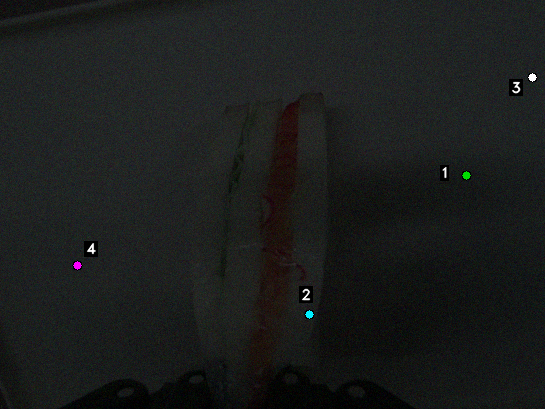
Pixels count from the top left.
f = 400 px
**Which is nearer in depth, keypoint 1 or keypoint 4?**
keypoint 1

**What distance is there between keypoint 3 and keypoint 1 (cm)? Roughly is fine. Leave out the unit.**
6

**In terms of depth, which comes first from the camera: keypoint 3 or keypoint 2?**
keypoint 2

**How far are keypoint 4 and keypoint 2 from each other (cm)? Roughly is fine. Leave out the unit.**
18

